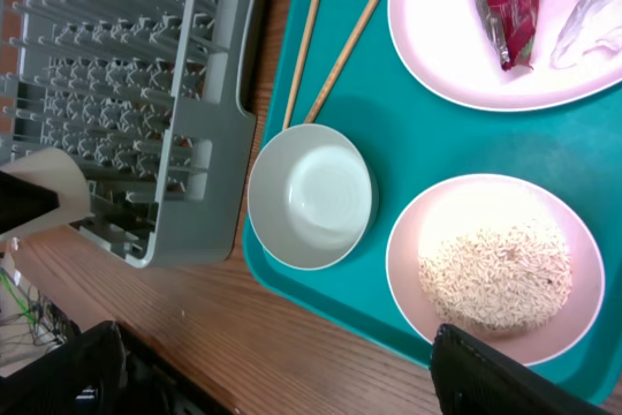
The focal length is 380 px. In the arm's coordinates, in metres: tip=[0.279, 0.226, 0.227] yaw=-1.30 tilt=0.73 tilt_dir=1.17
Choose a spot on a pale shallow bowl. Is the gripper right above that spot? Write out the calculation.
Pale shallow bowl: at (536, 346)
Where the gripper would land: (447, 253)
Error right in the picture ≈ 0.055 m
Error up in the picture ≈ -0.051 m
Picture right, in the arm's axes = (cos(yaw), sin(yaw)) = (cos(-1.30), sin(-1.30)) = (0.267, -0.964)
Picture up, in the arm's axes = (-sin(yaw), cos(yaw)) = (0.964, 0.267)
Move = error right × picture right + error up × picture up = 0.055 × (0.267, -0.964) + (-0.051) × (0.964, 0.267) = (-0.034, -0.067) m
Goal = tip + move = (0.279, 0.226) + (-0.034, -0.067) = (0.245, 0.159) m
Length of the move = √((-0.034)² + (-0.067)²) = 0.075 m
Lined up (within 0.02 m)? 0.075 ≥ 0.02, so no
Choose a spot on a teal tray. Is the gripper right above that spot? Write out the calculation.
Teal tray: at (571, 148)
Where the gripper would land: (447, 253)
Error right in the picture ≈ 0.073 m
Error up in the picture ≈ 0.073 m
Picture right, in the arm's axes = (cos(yaw), sin(yaw)) = (cos(-1.30), sin(-1.30)) = (0.267, -0.964)
Picture up, in the arm's axes = (-sin(yaw), cos(yaw)) = (0.964, 0.267)
Move = error right × picture right + error up × picture up = 0.073 × (0.267, -0.964) + 0.073 × (0.964, 0.267) = (0.090, -0.051) m
Goal = tip + move = (0.279, 0.226) + (0.090, -0.051) = (0.369, 0.175) m
Length of the move = √(0.090² + (-0.051)²) = 0.103 m
Lined up (within 0.02 m)? 0.103 ≥ 0.02, so no
